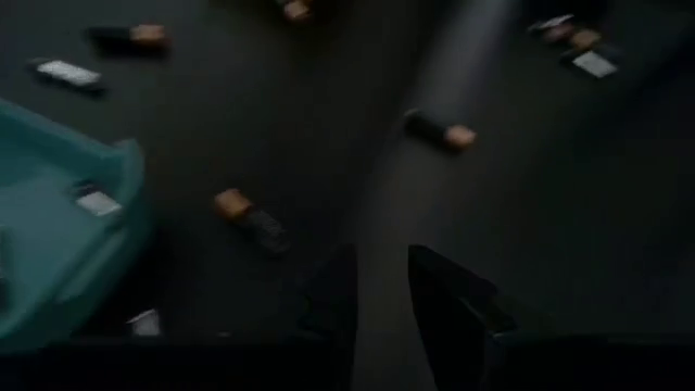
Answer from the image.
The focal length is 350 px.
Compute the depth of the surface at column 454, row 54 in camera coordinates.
I'd estimate 32.7 cm.
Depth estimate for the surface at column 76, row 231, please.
The camera is 19.3 cm from the surface at column 76, row 231.
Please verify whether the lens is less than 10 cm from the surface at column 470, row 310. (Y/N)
Y
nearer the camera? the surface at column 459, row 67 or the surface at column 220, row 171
The surface at column 220, row 171 is closer to the camera.
